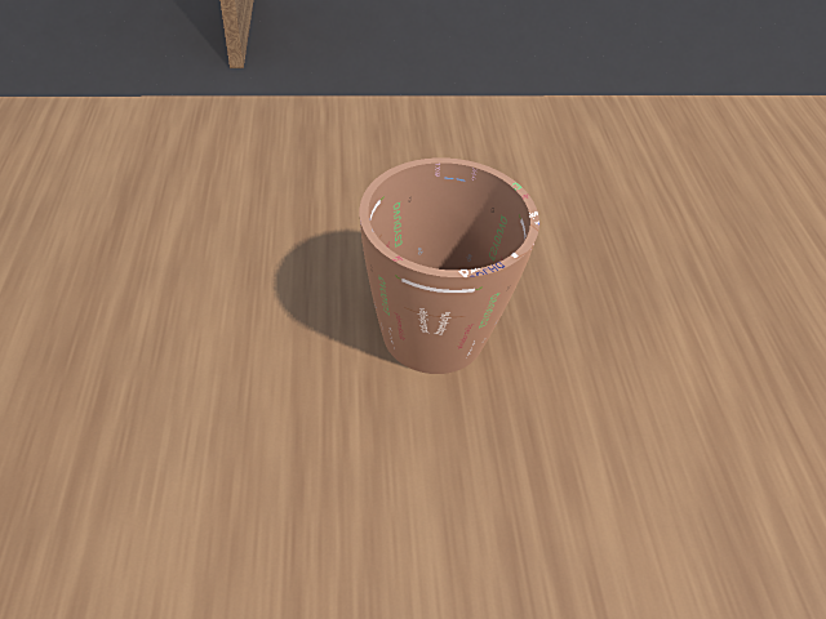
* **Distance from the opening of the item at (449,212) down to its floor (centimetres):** 6.1
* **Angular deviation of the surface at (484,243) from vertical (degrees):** 9
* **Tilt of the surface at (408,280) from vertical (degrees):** 5
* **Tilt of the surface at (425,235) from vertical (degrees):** 9
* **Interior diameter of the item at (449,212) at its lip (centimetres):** 5.5
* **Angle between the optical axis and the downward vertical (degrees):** 42
